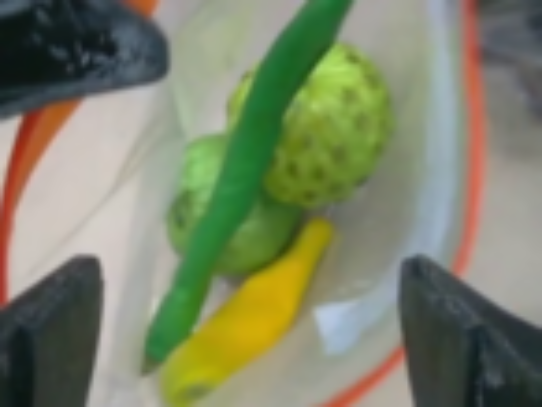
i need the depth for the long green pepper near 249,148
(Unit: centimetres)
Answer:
27.6 centimeters
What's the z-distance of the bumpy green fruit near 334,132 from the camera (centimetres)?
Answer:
30.0 centimeters
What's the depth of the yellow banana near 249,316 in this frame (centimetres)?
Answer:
31.2 centimeters
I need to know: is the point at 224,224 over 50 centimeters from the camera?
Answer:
No
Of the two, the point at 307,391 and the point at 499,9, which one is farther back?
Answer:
The point at 307,391
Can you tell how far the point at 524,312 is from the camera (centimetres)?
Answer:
35.6 centimeters
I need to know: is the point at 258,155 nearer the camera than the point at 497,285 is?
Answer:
Yes
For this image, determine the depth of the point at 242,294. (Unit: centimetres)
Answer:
32.2 centimeters
